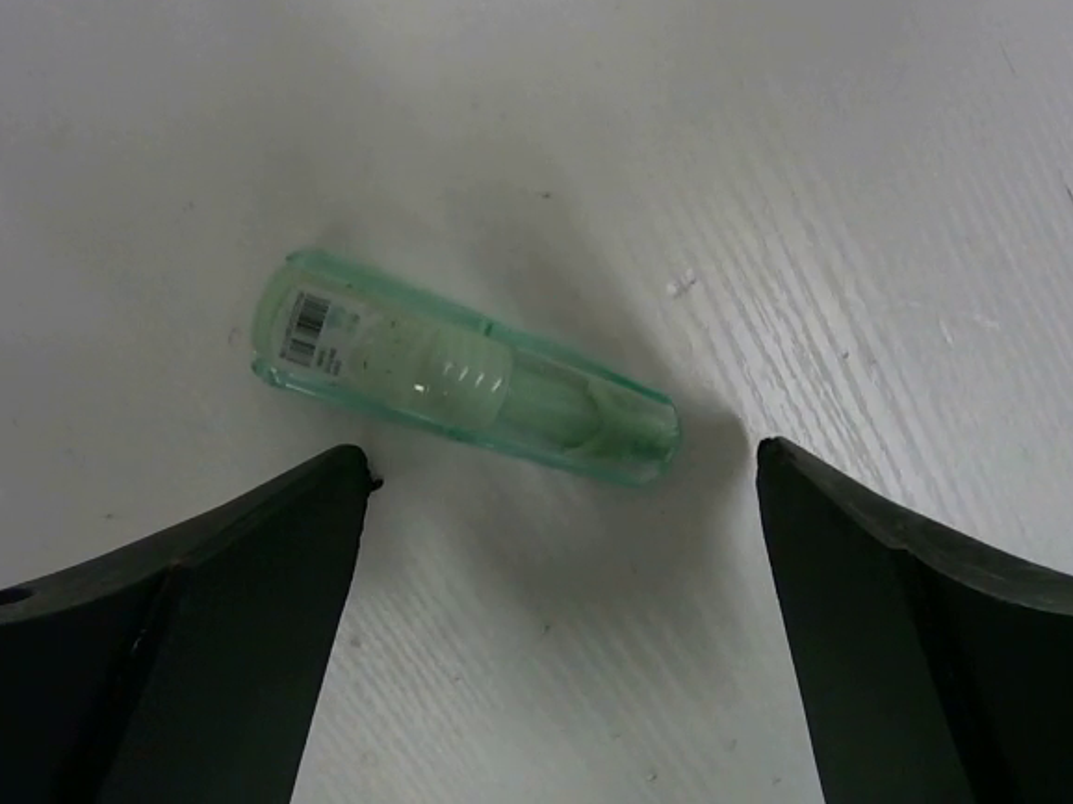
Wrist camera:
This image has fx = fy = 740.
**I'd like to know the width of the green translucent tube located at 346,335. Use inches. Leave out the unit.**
1.0

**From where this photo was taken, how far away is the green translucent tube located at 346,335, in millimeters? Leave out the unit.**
137

